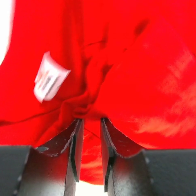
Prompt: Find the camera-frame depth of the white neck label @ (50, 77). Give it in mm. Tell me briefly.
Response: Somewhere near 114 mm.

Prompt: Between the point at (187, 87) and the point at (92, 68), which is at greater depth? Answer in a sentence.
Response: I'd go with the point at (187, 87).

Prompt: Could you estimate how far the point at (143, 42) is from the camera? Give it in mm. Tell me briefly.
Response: Somewhere near 124 mm.

